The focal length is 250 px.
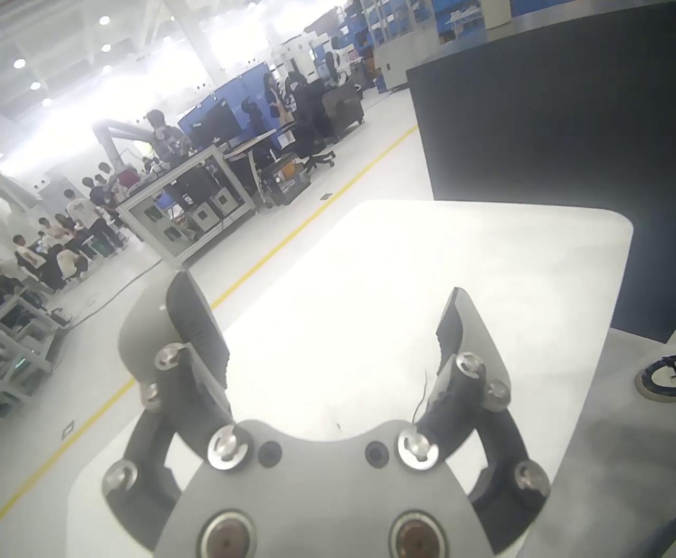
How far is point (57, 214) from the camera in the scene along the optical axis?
15.134ft

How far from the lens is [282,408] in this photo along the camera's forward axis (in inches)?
15.48

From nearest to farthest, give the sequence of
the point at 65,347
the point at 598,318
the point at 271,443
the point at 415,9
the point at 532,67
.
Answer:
the point at 271,443, the point at 598,318, the point at 532,67, the point at 65,347, the point at 415,9

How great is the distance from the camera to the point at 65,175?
4791mm

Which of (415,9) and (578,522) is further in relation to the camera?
(415,9)

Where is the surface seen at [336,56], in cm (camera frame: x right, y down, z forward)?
(12.2, -381.2, 414.6)

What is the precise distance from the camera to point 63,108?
4.594m

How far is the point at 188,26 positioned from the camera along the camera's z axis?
4662 mm

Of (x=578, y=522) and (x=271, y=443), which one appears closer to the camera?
(x=271, y=443)

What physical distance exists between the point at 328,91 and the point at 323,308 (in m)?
4.555

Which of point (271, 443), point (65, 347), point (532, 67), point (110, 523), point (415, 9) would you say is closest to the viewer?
point (271, 443)

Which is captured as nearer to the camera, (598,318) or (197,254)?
(598,318)

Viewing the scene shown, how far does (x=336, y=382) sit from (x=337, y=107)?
455.9cm

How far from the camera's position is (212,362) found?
0.096 meters

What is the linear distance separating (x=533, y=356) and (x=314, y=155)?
389.2 cm

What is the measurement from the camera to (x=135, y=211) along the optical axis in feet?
8.430

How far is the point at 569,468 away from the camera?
8.29 inches

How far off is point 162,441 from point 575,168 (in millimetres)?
835

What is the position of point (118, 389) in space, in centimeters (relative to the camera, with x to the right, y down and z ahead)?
(-170.9, 89.4, 194.7)

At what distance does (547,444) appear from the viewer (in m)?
0.229

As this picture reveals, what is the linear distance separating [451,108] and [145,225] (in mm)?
3077

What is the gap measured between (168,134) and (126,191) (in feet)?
2.646

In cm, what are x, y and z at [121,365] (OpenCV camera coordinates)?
(-187.7, 77.7, 218.6)
